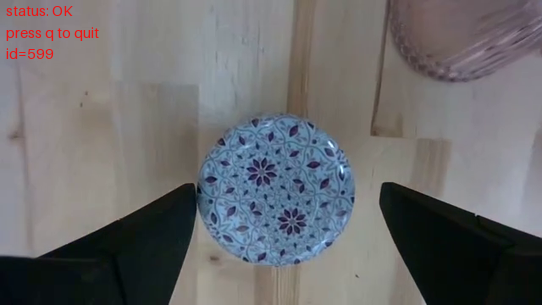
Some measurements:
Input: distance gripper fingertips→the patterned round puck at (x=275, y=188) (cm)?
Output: 1.2
